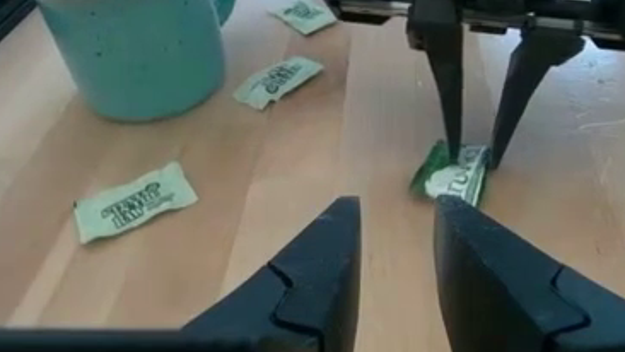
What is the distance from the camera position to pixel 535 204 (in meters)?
0.273

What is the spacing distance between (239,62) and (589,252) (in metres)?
0.260

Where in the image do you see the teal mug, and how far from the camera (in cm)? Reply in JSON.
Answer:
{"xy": [130, 12], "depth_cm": 30.0}

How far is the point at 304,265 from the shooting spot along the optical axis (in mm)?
77

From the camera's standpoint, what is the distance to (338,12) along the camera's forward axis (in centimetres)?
29.5

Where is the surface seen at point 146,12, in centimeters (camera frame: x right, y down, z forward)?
(-9.1, -9.0, 30.4)

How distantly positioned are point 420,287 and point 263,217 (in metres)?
0.088

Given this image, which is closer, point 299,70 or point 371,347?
point 371,347

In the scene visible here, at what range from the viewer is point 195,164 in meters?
0.323

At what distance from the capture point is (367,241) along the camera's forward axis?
0.277 feet

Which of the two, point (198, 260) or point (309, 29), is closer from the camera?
point (198, 260)

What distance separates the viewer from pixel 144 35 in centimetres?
31.2

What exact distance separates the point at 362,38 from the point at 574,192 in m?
0.196

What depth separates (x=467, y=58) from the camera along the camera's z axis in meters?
0.373

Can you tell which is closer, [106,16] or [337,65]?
[106,16]

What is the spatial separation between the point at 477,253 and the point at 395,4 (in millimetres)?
223

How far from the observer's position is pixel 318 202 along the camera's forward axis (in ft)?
0.954

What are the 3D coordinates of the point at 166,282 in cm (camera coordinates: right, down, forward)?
(-6.7, 4.8, 26.4)

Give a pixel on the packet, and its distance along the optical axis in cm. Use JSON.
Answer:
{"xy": [458, 176], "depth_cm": 28.9}
